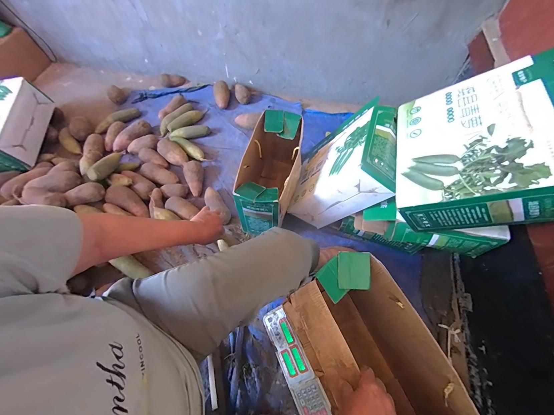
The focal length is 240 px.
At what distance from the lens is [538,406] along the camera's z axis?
0.481 metres

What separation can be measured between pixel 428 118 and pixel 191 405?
0.744 metres

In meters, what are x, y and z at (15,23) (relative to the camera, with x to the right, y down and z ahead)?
(-1.123, -0.789, 1.027)

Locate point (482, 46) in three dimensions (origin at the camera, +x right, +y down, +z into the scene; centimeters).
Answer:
(69.6, -54.6, 81.0)

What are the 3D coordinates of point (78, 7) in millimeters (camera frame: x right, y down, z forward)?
(-849, -858, 1026)

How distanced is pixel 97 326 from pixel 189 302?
0.165 metres

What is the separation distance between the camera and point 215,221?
0.575m

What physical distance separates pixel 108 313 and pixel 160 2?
4.181 feet

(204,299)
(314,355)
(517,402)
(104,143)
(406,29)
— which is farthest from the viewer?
(104,143)

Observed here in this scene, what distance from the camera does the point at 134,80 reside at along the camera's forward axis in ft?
4.178

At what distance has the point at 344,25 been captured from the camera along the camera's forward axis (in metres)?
0.939

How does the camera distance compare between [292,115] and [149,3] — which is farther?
[149,3]

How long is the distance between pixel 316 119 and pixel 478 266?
0.851 meters

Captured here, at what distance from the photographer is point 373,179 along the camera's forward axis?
1.964ft

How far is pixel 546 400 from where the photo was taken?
47.1 centimetres

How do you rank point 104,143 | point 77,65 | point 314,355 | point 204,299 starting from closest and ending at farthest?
point 204,299 < point 314,355 < point 104,143 < point 77,65

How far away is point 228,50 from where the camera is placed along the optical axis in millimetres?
1114

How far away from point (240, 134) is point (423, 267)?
2.967ft

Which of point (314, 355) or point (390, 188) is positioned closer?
point (314, 355)

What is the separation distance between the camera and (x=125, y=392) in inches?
9.04

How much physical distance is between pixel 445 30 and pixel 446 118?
0.579 m

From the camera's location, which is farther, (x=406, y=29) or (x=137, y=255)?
(x=406, y=29)

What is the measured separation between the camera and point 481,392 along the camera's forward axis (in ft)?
1.983
